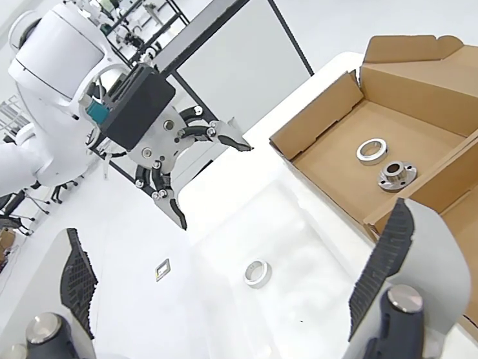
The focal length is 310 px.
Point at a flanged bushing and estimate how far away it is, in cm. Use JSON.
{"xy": [395, 174], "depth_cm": 44.8}
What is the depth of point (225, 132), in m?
0.349
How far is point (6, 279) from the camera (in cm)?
384.1
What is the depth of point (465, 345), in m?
0.299
